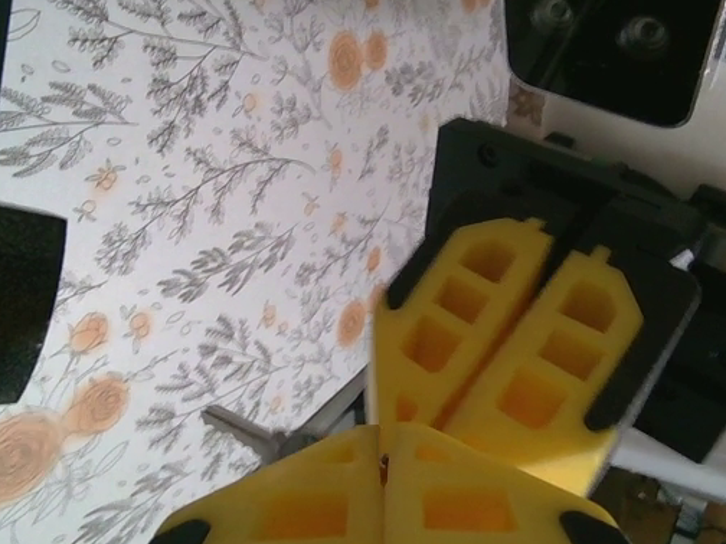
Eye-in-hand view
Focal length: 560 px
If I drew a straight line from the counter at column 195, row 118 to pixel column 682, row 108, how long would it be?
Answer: My estimate is 23.0 centimetres.
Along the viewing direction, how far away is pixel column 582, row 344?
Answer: 10.7 centimetres.
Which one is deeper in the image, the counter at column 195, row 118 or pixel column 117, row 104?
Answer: I'd go with the counter at column 195, row 118.
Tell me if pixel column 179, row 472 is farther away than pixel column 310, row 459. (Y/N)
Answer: Y
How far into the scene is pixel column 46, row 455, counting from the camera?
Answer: Somewhere near 25.2 centimetres.
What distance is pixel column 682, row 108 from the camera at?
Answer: Roughly 10.7 centimetres.
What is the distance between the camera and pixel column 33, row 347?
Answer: Estimated at 8.9 centimetres.
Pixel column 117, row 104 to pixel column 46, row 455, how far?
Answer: The distance is about 15.8 centimetres.
